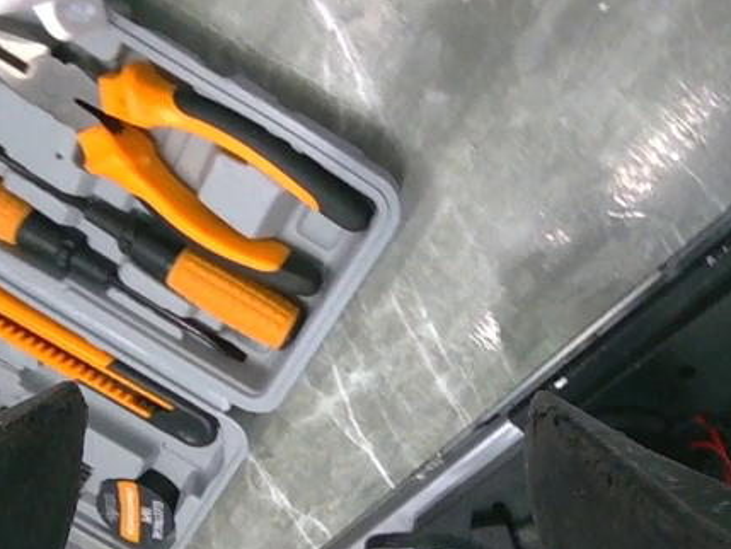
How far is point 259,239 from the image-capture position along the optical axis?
0.287 m

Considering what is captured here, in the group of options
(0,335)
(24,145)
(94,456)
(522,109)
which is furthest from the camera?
(94,456)

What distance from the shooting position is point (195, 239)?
0.282m

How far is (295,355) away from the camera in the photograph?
0.294 m

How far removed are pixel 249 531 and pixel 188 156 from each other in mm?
202

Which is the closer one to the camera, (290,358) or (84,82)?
(84,82)

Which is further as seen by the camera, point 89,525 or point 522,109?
point 89,525

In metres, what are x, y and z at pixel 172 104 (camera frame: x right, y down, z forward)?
(-0.068, -0.060, 0.261)

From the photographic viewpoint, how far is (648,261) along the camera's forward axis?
0.908 ft

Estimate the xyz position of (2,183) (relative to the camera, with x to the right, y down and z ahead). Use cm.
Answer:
(-14.9, -3.7, 29.6)

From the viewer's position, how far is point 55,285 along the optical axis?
30.5 centimetres

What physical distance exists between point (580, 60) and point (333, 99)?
0.285 ft

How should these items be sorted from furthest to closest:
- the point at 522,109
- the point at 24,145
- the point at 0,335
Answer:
the point at 0,335 → the point at 24,145 → the point at 522,109

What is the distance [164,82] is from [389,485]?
0.670 feet

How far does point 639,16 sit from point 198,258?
17.9 cm

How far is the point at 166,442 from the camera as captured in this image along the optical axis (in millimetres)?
348

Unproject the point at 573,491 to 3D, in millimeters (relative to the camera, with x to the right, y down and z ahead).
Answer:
(33, 35, 118)

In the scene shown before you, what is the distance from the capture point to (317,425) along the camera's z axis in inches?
13.33

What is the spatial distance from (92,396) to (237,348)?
0.259 feet

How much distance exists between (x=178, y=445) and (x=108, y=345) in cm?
6.8

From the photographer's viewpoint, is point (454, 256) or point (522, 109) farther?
point (454, 256)

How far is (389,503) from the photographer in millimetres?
348

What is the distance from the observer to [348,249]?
0.282 meters
